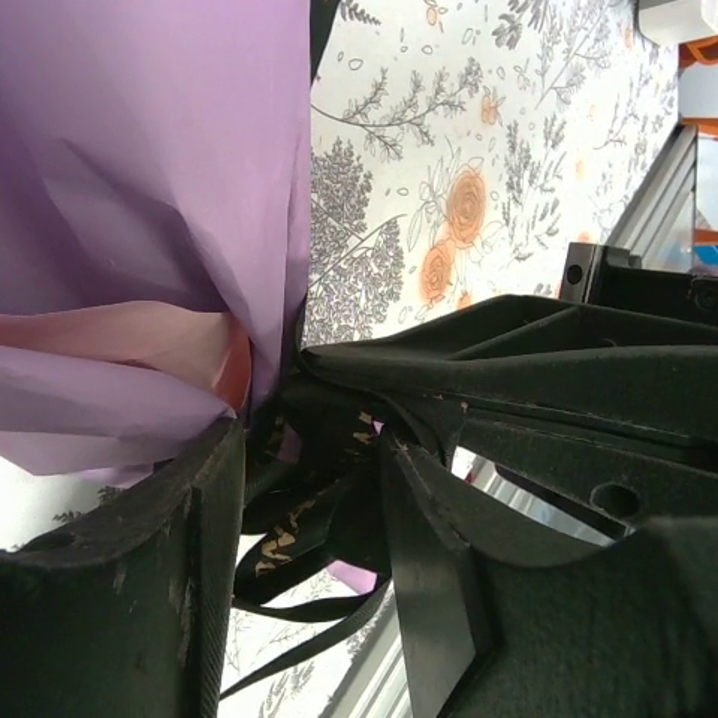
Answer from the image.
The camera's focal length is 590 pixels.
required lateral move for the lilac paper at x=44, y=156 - left
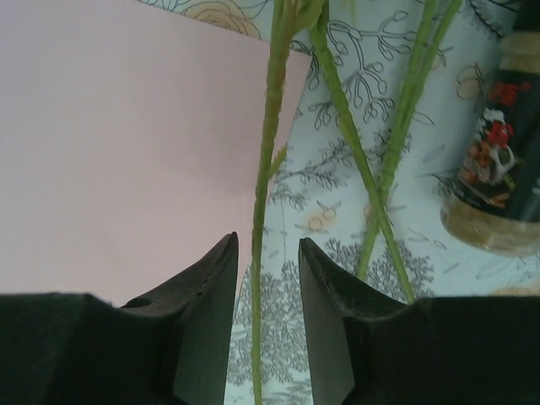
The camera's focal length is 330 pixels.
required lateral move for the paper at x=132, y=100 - left
